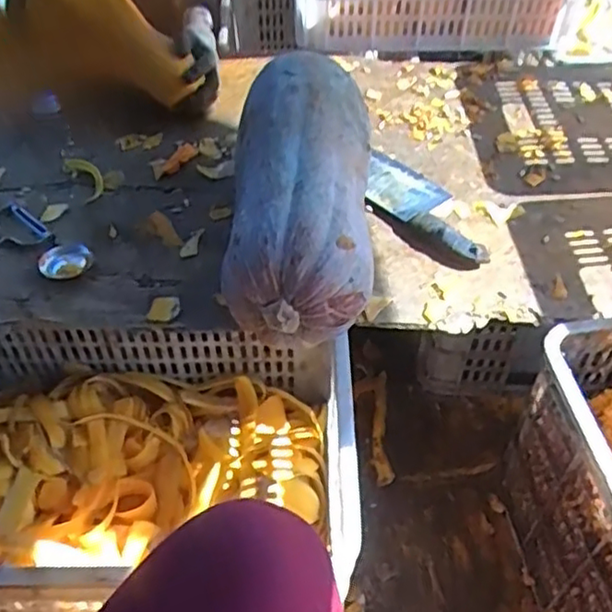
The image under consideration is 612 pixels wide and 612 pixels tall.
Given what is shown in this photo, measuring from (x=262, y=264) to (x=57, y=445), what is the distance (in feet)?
1.311

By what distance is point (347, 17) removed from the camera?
1.046 m

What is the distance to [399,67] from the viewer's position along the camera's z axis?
3.458 ft

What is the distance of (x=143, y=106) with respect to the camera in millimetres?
901

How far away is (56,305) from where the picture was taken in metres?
0.750

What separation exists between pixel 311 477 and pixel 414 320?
0.778 feet

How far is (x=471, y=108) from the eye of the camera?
38.76 inches

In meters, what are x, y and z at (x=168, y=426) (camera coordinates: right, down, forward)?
(-0.179, 0.156, 0.846)

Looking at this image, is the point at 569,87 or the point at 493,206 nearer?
the point at 493,206

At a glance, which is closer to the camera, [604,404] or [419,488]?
[604,404]

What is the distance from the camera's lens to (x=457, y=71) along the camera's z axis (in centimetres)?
104.0

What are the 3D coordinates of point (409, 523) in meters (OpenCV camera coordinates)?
(0.139, 0.291, 0.873)

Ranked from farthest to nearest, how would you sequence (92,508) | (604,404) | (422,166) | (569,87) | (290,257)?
(569,87) > (422,166) > (92,508) > (604,404) > (290,257)

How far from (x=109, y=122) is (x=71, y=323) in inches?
12.01

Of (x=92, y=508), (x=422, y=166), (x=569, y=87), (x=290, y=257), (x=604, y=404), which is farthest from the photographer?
(x=569, y=87)

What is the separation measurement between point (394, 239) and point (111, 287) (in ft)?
1.152

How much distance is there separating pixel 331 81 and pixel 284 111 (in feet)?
0.268

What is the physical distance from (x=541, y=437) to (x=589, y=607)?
18.4 centimetres

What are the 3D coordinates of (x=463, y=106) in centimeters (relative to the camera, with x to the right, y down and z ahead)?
(23.8, -30.2, 98.8)

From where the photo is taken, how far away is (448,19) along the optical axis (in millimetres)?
1040

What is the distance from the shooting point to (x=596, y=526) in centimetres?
66.7

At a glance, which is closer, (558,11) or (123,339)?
(123,339)

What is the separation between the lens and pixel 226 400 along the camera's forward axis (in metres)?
0.874
